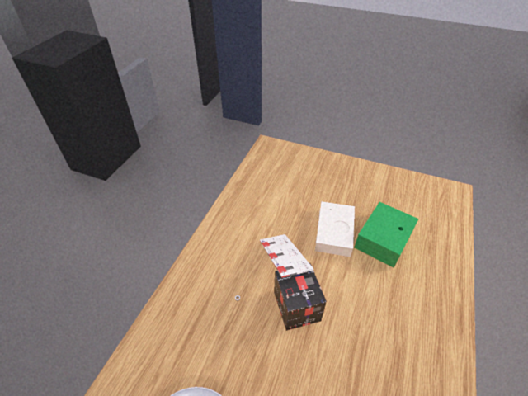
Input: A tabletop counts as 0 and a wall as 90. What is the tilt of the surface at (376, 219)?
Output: 0°
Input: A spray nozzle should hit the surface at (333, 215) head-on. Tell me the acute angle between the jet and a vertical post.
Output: 0°
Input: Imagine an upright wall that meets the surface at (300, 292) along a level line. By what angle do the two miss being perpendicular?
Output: 0°
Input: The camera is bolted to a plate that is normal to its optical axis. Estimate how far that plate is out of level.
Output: 44°
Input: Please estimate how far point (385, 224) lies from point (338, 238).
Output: 0.11 m
